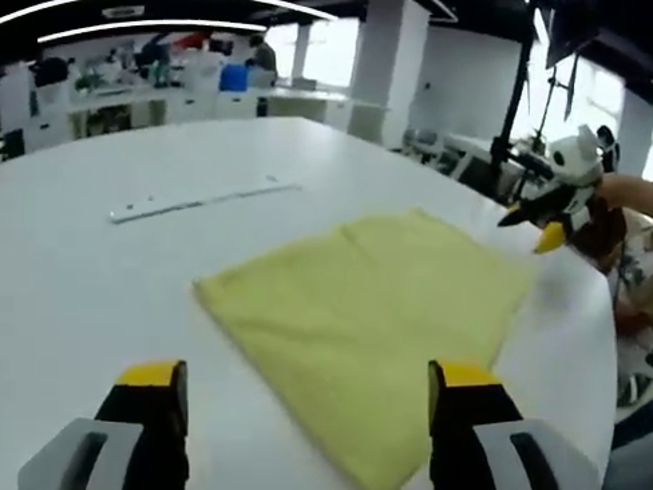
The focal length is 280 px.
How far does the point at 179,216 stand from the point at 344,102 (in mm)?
2990

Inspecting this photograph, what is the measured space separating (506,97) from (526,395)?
4739mm

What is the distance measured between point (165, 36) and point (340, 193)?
6.334 m

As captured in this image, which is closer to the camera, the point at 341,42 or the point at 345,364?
the point at 345,364

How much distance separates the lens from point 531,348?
0.730 ft

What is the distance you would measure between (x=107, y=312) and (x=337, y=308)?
19.5cm

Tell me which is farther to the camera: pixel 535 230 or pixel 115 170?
pixel 535 230

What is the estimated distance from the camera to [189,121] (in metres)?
1.885

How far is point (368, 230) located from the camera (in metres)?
0.353

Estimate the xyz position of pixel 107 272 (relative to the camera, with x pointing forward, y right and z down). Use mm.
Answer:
(212, -208, 27)

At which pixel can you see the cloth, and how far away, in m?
(368, 324), 0.221 m

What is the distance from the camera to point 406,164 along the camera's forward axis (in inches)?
28.16

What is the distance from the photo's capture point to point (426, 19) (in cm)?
328.1

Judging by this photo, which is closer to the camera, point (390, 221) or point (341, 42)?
point (390, 221)

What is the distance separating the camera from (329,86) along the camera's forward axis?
4.622m

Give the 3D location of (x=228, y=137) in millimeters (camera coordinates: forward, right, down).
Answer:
(658, -247, -276)

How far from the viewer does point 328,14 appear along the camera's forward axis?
418.3 cm

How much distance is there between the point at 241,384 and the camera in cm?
16.3
